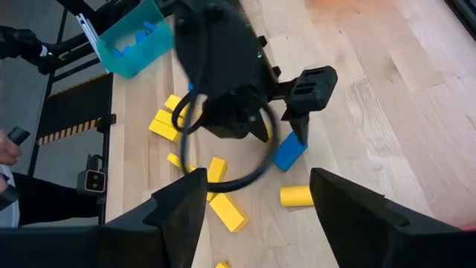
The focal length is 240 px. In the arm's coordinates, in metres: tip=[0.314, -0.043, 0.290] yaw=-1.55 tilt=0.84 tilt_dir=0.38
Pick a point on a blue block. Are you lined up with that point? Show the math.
Blue block: pixel (291, 149)
Going straight down, the gripper lands at: (316, 221)
Gap right in the image ≈ -0.023 m
Gap up in the image ≈ 0.107 m
Image right, in the arm's axes = (cos(yaw), sin(yaw)) = (cos(-1.55), sin(-1.55)) = (0.021, -1.000)
Image up, in the arm's axes = (-sin(yaw), cos(yaw)) = (1.000, 0.021)
Move = gap right · image right + gap up · image up = -0.023 · (0.021, -1.000) + 0.107 · (1.000, 0.021) = (0.107, 0.025) m
Goal = tip + move = (0.314, -0.043) + (0.107, 0.025) = (0.421, -0.018) m
Distance to move = √(0.107² + 0.025²) = 0.110 m
Lined up (within 0.02 m)? 0.110 ≥ 0.02, so no
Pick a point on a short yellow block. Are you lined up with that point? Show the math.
Short yellow block: pixel (217, 168)
Going straight down, the gripper lands at: (316, 221)
Gap right in the image ≈ -0.157 m
Gap up in the image ≈ 0.091 m
Image right, in the arm's axes = (cos(yaw), sin(yaw)) = (cos(-1.55), sin(-1.55)) = (0.021, -1.000)
Image up, in the arm's axes = (-sin(yaw), cos(yaw)) = (1.000, 0.021)
Move = gap right · image right + gap up · image up = -0.157 · (0.021, -1.000) + 0.091 · (1.000, 0.021) = (0.088, 0.159) m
Goal = tip + move = (0.314, -0.043) + (0.088, 0.159) = (0.402, 0.116) m
Distance to move = √(0.088² + 0.159²) = 0.182 m
Lined up (within 0.02 m)? 0.182 ≥ 0.02, so no
